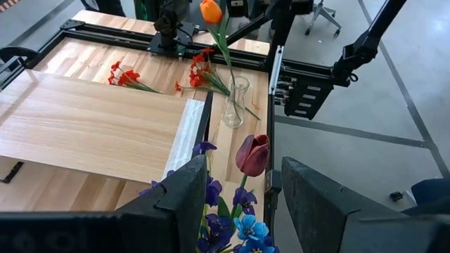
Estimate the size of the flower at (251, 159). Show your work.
Physical size ~ 4.1 cm
Endpoints: (250, 175), (254, 137)
Size in pixels = sqrt((254 - 250)**2 + (175 - 137)**2) = 38 px
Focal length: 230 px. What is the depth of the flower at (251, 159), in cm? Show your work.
Distance from the camera = focal length * physical size / size in pixels = 230 * 4.1 / 38 = 24.8 cm
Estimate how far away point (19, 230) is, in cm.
3.4
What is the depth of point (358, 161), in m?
1.677
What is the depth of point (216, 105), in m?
0.680
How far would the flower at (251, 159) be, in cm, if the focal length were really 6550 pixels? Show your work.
Distance from the camera = focal length * physical size / size in pixels = 6550 * 4.1 / 38 = 706.7 cm
